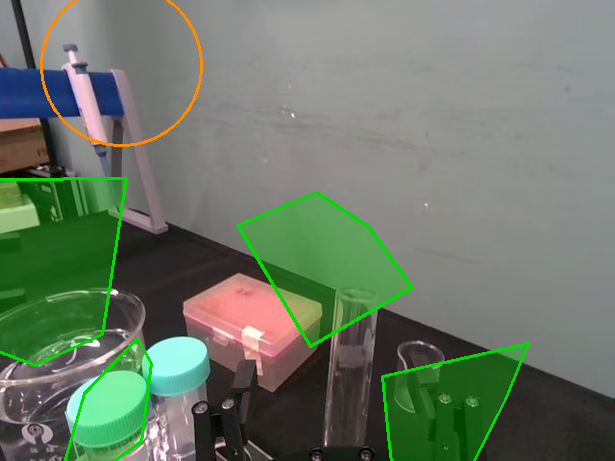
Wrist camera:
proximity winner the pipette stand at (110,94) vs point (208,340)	point (208,340)
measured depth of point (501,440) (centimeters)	31
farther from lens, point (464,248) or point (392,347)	point (464,248)
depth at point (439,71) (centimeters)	62
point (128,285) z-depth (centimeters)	51
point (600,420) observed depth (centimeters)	32
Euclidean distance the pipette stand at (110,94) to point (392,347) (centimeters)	59
